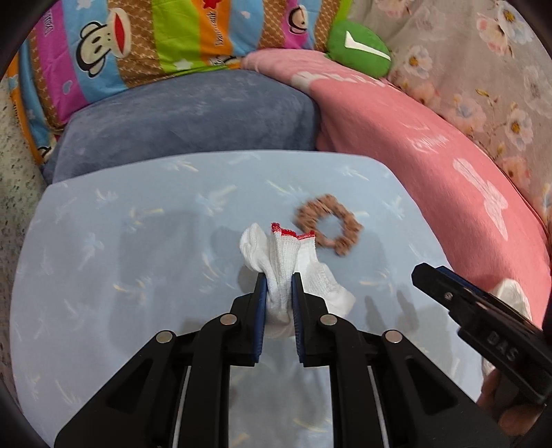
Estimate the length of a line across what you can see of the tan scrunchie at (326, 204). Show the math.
Real span ≈ 7.0 cm
Edges: (306, 203), (353, 245)
Span in the image = sqrt((353 - 306)^2 + (245 - 203)^2) = 63 px
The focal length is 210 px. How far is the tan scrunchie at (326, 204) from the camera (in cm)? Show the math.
Distance from the camera = focal length * real span / span in the image = 210 * 7.0 / 63 = 23.3 cm
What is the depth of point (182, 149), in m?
0.382
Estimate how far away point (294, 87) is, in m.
0.562
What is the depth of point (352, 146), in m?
0.493
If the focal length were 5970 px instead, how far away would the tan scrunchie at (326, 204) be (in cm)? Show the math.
Distance from the camera = focal length * real span / span in the image = 5970 * 7.0 / 63 = 663.3 cm
